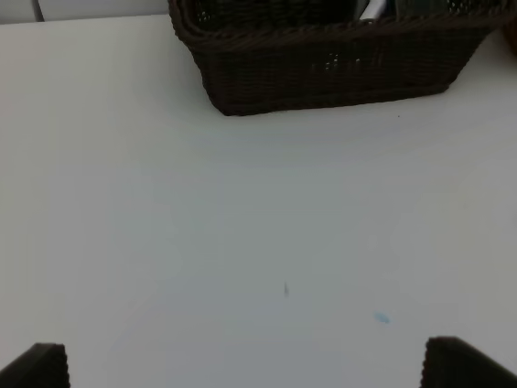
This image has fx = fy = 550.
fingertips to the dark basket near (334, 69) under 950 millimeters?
Yes
